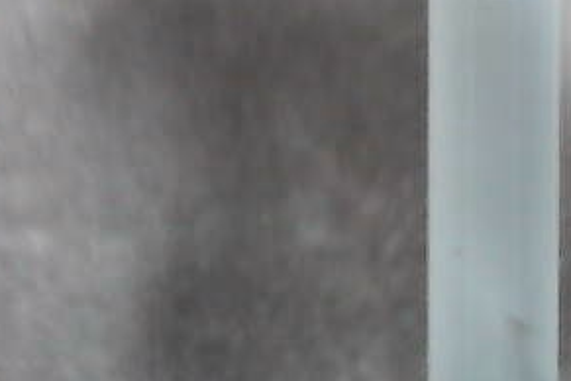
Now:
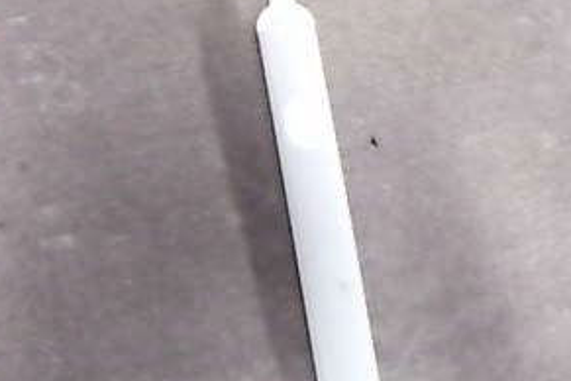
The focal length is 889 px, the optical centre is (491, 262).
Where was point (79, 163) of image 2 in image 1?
[77, 109]
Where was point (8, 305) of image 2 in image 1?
out of view
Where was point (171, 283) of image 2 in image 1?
[193, 331]
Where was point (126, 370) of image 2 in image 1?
out of view
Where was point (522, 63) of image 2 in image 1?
out of view
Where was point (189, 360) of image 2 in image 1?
out of view
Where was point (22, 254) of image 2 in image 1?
out of view
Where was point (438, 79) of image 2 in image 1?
out of view
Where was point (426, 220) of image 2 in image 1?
out of view
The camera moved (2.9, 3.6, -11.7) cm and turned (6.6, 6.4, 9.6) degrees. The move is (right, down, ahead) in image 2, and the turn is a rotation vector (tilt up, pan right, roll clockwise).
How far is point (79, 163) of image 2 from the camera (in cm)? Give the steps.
Match in image 1: (77, 109)
Lens distortion: small
Corrected for the turn = (77, 109) rotated by (-6.6, -6.4, -9.6) degrees = (-59, 289)
Shift in x = -59 - 79 = -138 px
Pixels from centre = -59 - 491 = -550 px
Depth = (focal length · move right - pixels from centre · move ahead) / shift = (889 · 2.9 - (-550) · (-11.7)) / (-138) = (2578.1 - 6435) / (-138) = -3856.9 / (-138) = 27.9 cm
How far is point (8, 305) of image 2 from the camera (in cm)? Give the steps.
Match in image 1: out of view, so can't triangulate
Depth by eye ≈ 26.1 cm
